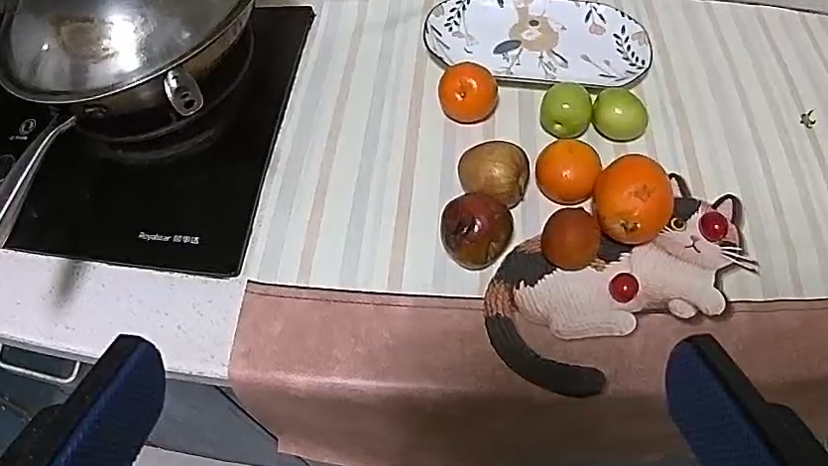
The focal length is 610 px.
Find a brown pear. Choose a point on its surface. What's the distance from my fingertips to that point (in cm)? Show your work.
Where the fingertips would meet: at (411, 319), depth ≈ 13.1 cm
Brown pear: at (495, 173), depth ≈ 52.6 cm
Ahead = object depth - fingertip depth = 52.6 - 13.1 = 39.5 cm
Right of the fingertips ≈ 7.2 cm
Down from the fingertips ≈ -2.4 cm
Straight-line distance = √(ahead² + right² + down²) = √(39.5² + 7.2² + (-2.4)²) = 40.2 cm
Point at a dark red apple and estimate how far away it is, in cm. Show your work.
Position in the image: (476, 229)
Edges: (477, 190), (477, 270)
Size in the image = 270 - 190 = 80 px
Physical size ≈ 6.7 cm
Distance from the camera = focal length · physical size / size in the image = 610 · 6.7 / 80 = 51.1 cm
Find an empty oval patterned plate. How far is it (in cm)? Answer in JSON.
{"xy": [537, 39], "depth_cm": 69.9}
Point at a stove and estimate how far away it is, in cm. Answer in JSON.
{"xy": [81, 171], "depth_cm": 60.3}
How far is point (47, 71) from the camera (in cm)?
47.9
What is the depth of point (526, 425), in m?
0.48
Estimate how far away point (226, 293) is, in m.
0.52
